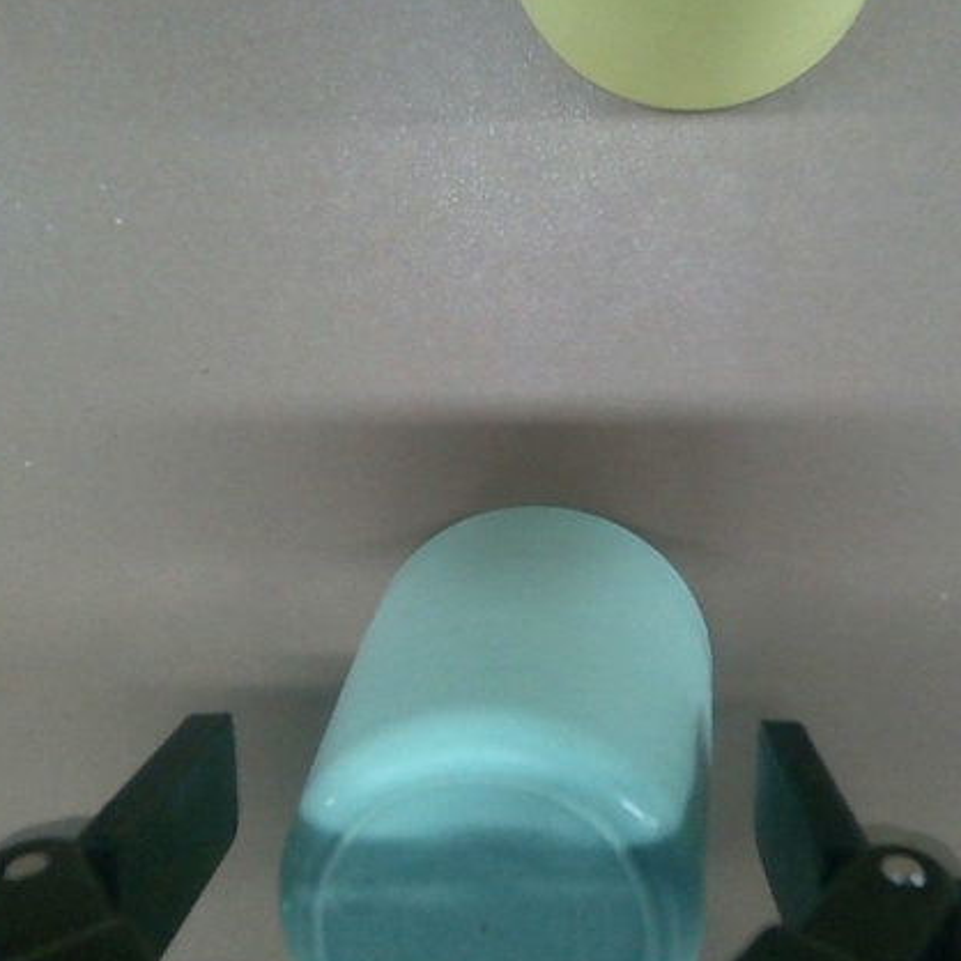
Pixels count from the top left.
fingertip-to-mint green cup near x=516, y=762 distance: 2.2 inches
